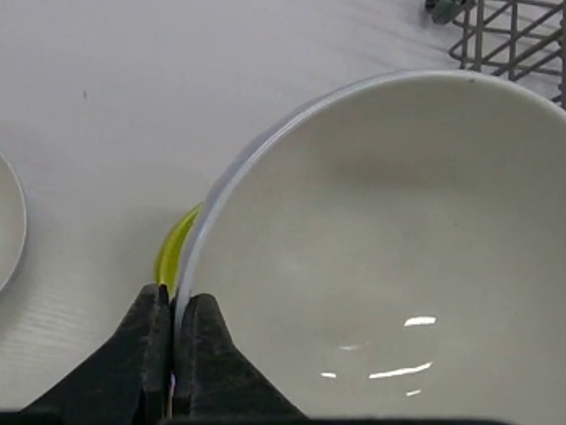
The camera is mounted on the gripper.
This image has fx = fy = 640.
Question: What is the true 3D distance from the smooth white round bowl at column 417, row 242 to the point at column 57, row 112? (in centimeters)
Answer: 31 centimeters.

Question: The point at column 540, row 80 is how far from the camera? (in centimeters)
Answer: 55 centimeters.

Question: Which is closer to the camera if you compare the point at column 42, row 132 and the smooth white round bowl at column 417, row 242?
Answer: The smooth white round bowl at column 417, row 242.

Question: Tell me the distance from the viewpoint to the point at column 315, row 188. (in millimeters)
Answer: 183 millimeters.

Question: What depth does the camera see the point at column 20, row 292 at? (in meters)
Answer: 0.39 meters.

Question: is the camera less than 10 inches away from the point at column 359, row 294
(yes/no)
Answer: Yes.

